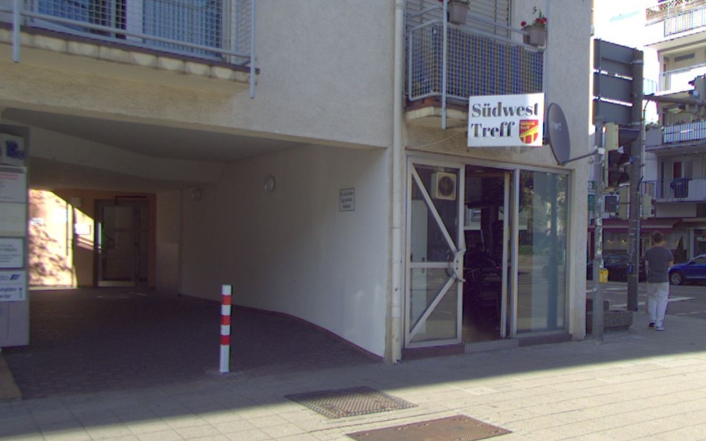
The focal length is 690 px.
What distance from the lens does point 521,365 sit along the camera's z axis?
8.22 meters

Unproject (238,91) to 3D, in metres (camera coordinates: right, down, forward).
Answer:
(-1.22, -1.33, 7.61)

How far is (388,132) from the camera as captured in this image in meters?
8.66

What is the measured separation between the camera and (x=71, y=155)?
10.5 metres

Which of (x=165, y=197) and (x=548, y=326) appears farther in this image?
(x=165, y=197)

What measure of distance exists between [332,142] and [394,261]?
1.60m

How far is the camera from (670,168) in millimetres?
43713

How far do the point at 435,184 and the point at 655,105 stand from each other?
33.6 metres

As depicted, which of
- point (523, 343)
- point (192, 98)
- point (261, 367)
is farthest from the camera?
point (523, 343)

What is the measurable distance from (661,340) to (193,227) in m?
9.18

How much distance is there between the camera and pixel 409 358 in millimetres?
8601

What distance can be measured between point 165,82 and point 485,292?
7112 mm

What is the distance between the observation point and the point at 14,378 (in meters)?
6.92

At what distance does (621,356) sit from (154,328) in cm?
628

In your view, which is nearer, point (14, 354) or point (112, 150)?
point (14, 354)

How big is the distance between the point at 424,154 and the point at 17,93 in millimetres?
4694

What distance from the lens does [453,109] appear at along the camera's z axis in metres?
8.48

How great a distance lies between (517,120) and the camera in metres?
8.25

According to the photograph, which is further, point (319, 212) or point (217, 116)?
point (319, 212)

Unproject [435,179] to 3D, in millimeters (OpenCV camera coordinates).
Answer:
(1106, -518, 9182)

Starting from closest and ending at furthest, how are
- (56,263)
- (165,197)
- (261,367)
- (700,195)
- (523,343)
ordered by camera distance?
(261,367) → (523,343) → (165,197) → (56,263) → (700,195)

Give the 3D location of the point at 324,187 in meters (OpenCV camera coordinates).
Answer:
(-0.39, -0.45, 9.94)

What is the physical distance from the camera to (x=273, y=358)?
830 centimetres
